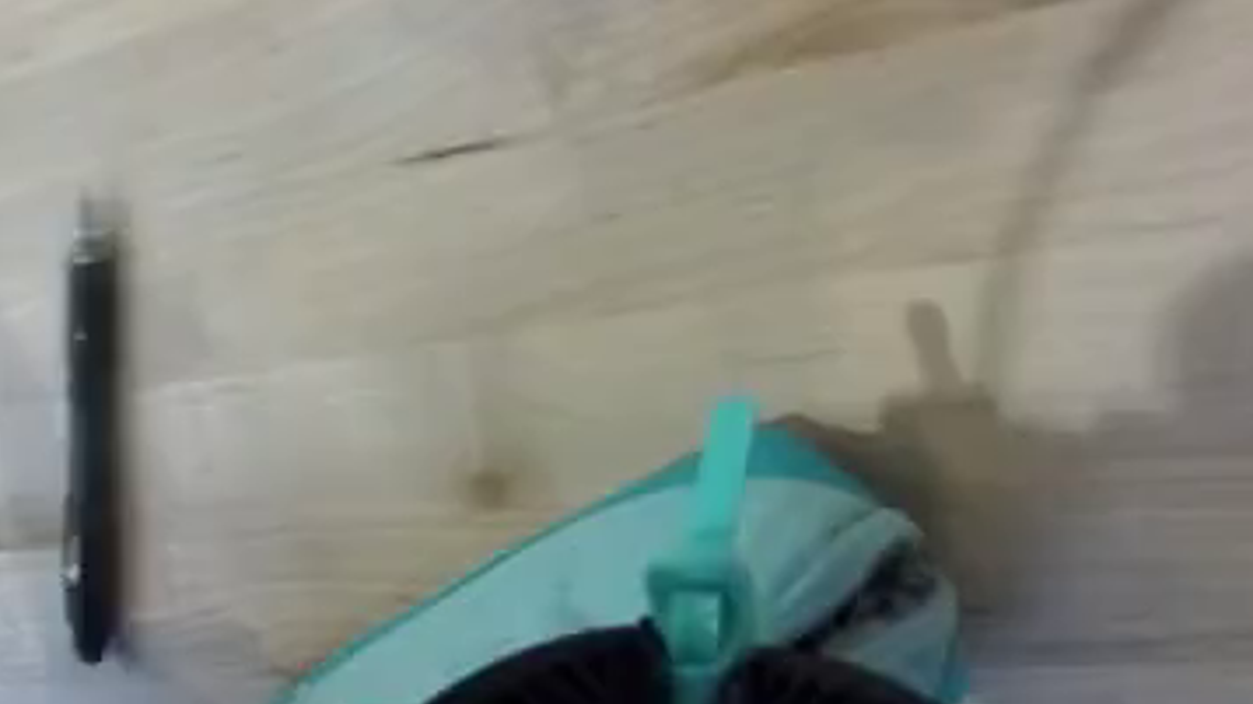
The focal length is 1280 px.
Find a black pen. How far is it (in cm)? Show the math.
Pixel: (89, 436)
Edge pixels: (91, 197), (91, 663)
Size in the image = 663 − 197 = 466 px
Physical size ≈ 14.4 cm
Depth = focal length × physical size ÷ size in the image = 1280 × 14.4 ÷ 466 = 39.6 cm
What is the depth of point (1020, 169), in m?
0.263
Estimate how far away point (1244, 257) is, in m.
0.250
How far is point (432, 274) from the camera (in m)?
0.328
